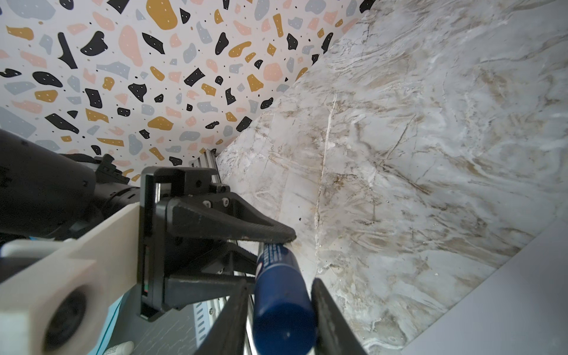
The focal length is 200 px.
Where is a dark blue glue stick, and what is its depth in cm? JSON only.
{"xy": [285, 316], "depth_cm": 7.4}
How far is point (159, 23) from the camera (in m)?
0.45
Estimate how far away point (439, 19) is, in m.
0.40
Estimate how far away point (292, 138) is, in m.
0.48
